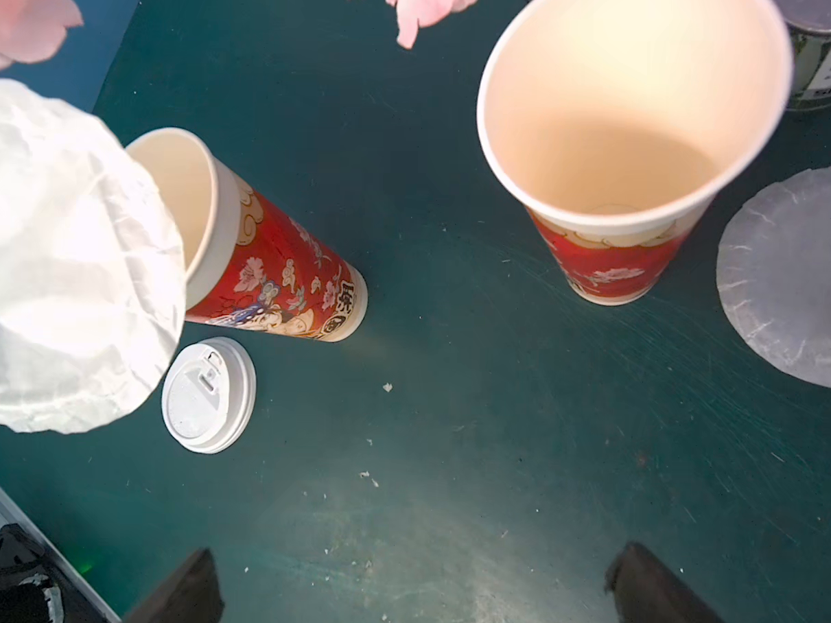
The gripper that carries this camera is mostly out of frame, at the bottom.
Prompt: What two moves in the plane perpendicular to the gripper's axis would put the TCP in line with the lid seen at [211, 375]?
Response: left: 162 mm / down: 115 mm

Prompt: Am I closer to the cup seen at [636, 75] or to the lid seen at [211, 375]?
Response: cup

